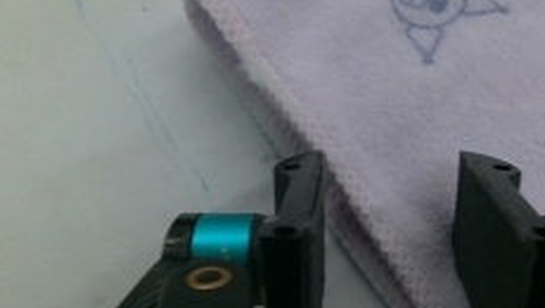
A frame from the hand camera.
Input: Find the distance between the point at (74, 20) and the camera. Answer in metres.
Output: 0.143m, roughly.
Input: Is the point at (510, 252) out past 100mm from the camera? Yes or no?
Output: No.
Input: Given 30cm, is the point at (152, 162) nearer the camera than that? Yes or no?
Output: Yes.
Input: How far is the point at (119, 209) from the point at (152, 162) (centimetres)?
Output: 1.3cm
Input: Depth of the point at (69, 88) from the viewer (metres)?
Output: I'd estimate 0.133m.
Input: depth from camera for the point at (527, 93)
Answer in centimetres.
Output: Depth: 10.7cm.
